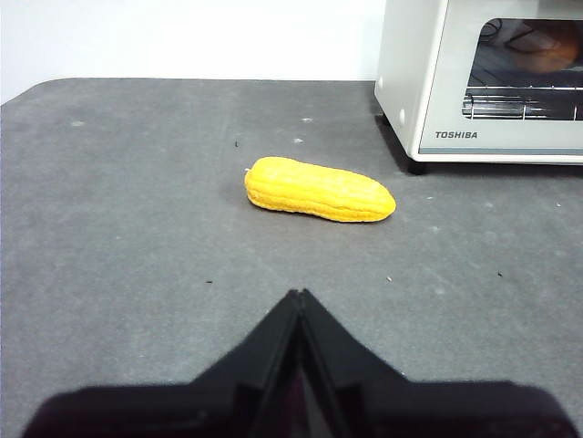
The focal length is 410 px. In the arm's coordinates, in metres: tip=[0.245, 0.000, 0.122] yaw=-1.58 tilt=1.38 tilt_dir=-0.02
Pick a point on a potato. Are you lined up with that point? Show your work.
Potato: at (553, 54)
Where the gripper would land if it went straight down: below the image
Error right in the image ≈ 0.221 m
Error up in the image ≈ 0.294 m
Image right, in the arm's axes = (cos(yaw), sin(yaw)) = (cos(-1.58), sin(-1.58)) = (-0.009, -1.000)
Image up, in the arm's axes = (-sin(yaw), cos(yaw)) = (1.000, -0.009)
Move = error right × image right + error up × image up = 0.221 × (-0.009, -1.000) + 0.294 × (1.000, -0.009) = (0.292, -0.224) m
Goal = tip + move = (0.245, 0.000) + (0.292, -0.224) = (0.537, -0.224) m
Length of the move = √(0.292² + (-0.224)²) = 0.368 m
Lined up (within 0.02 m)? 0.368 ≥ 0.02, so no
